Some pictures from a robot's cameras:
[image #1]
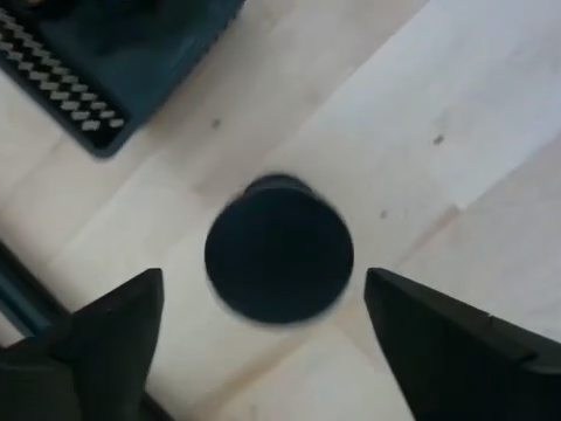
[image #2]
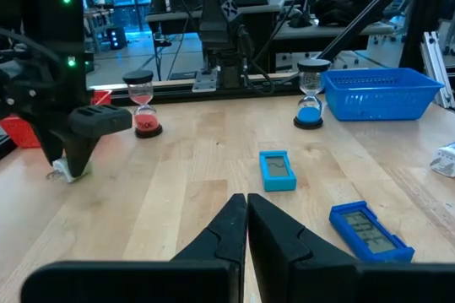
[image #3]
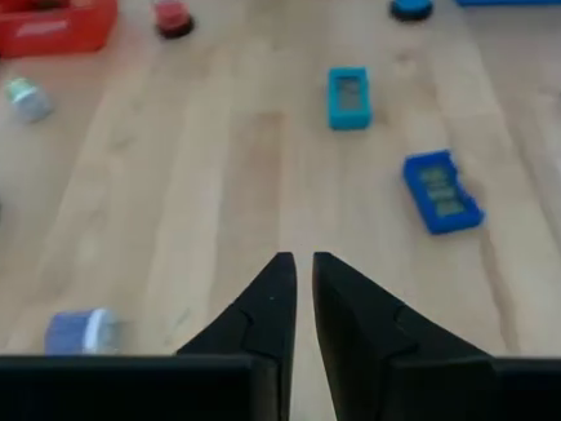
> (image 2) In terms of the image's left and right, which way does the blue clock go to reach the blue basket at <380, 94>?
Right.
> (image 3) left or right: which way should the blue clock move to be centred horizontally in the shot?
Left.
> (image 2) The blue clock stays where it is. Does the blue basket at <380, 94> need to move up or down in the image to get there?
Down.
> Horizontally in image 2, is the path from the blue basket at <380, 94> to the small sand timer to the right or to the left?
Left.
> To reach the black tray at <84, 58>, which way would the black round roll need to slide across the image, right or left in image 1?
Left.
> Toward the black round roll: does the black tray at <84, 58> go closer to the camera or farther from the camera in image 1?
Closer.
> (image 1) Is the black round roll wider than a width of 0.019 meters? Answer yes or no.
Yes.
